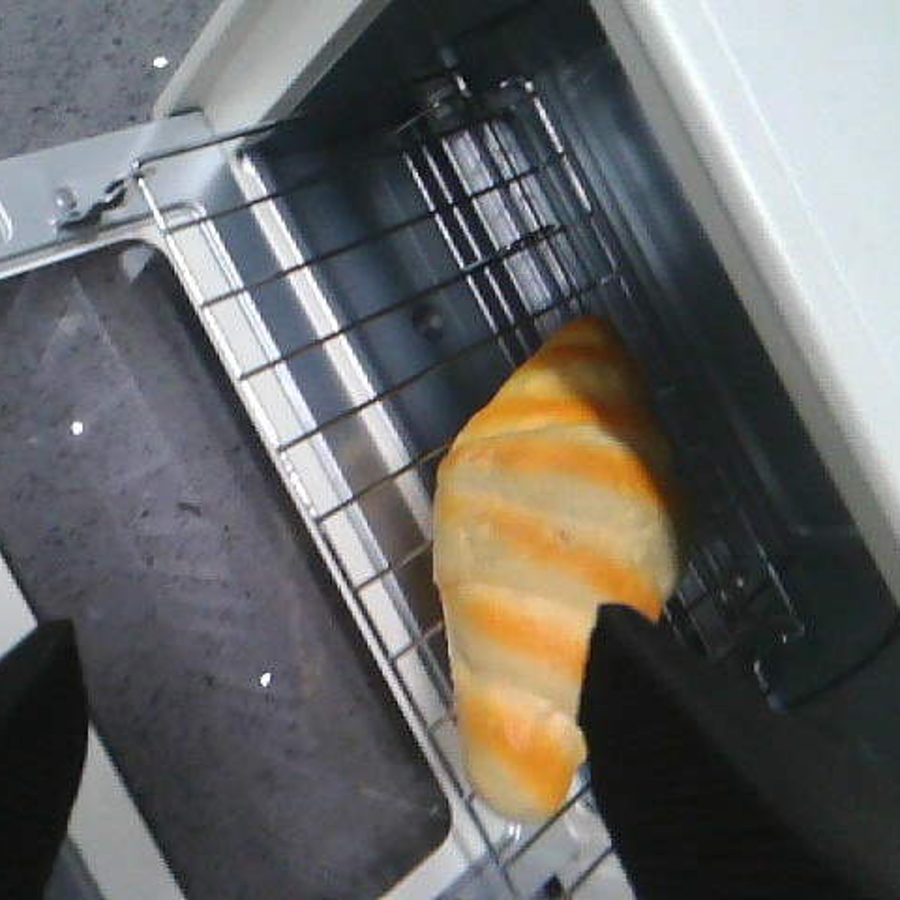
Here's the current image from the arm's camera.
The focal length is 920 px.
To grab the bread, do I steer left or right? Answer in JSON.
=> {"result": "right"}
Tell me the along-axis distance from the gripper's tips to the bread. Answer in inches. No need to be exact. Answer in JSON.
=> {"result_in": 5}
